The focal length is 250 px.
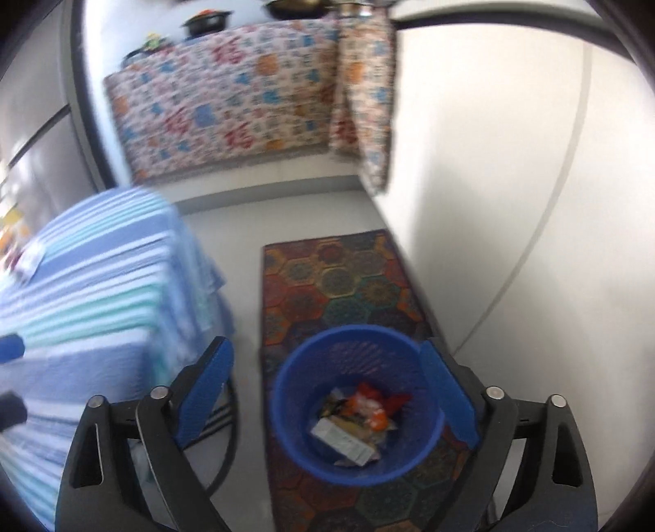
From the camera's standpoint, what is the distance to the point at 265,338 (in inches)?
25.68

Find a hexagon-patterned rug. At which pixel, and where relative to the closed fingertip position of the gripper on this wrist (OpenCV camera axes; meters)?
(340, 278), offset (0.047, -0.013, 0.654)

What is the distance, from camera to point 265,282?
2.569 feet

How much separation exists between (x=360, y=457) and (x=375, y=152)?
78.9 centimetres

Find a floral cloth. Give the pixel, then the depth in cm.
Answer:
[229, 102], 71.7 cm

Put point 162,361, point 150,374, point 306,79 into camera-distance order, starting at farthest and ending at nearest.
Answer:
1. point 306,79
2. point 162,361
3. point 150,374

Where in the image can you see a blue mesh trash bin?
[293, 434]

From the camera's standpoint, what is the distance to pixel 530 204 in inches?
8.89

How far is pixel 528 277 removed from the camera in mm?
248

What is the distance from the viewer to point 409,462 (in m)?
0.260

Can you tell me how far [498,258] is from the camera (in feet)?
1.011

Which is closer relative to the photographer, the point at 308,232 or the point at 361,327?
the point at 361,327

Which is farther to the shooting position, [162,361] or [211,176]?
[211,176]

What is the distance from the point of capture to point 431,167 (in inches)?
18.20

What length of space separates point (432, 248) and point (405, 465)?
1.420ft

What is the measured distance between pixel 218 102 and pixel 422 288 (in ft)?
2.991

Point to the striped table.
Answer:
[82, 307]

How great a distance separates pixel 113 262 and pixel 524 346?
1.773 feet

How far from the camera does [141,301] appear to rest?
19.1cm

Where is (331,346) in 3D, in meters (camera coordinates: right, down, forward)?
(0.011, 0.127, 0.415)

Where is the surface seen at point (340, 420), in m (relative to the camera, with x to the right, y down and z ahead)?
(0.033, 0.312, 0.462)
